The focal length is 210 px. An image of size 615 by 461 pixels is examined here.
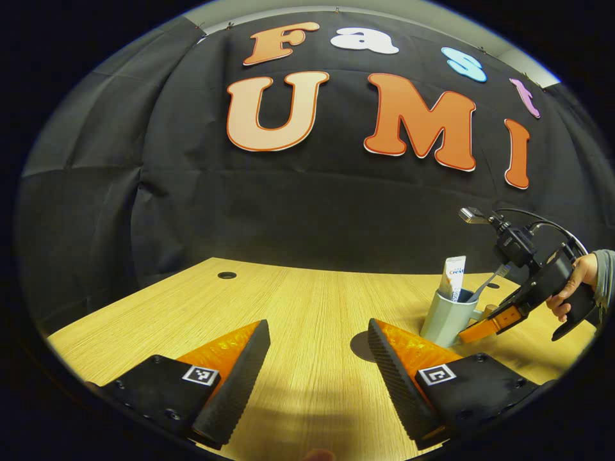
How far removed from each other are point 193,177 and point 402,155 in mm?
636

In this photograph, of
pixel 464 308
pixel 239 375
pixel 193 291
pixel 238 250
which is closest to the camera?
pixel 239 375

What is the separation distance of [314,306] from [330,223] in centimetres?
27.2

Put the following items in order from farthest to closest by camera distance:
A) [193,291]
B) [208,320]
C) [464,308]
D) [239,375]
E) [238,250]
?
[238,250], [193,291], [208,320], [464,308], [239,375]

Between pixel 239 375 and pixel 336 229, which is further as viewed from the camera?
pixel 336 229

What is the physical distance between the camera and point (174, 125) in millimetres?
483

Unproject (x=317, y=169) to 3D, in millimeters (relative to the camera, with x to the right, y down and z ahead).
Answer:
(26, -192, 543)

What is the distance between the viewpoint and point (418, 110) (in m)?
0.44

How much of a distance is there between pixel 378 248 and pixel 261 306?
0.39 metres

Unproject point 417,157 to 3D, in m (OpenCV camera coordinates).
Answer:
(0.316, -0.245, 0.502)

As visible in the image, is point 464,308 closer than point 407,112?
Yes

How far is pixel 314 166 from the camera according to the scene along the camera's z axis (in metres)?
0.54

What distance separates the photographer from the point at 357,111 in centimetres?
47.2

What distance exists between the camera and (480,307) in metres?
0.39

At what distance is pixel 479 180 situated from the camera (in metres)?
0.49

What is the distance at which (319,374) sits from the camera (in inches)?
9.02

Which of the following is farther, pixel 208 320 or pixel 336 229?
pixel 336 229

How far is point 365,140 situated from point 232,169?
396mm

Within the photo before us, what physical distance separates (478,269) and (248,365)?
86.8cm

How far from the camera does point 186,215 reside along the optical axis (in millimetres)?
587

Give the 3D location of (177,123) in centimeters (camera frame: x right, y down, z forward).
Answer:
(-43.3, -40.0, 48.3)

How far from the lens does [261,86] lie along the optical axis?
1.539ft

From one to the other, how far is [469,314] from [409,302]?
23.5 cm
